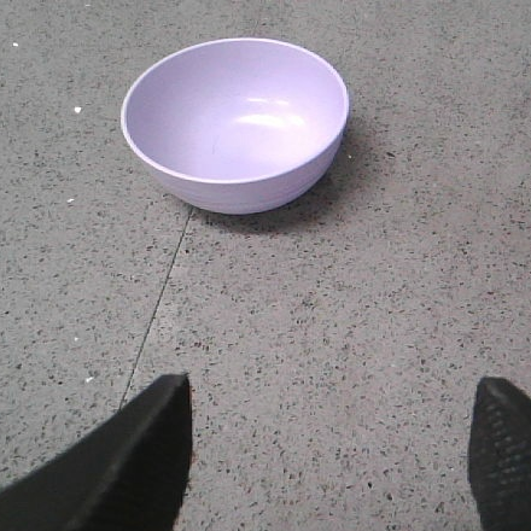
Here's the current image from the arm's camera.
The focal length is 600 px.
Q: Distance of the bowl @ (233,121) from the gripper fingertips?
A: 0.324 metres
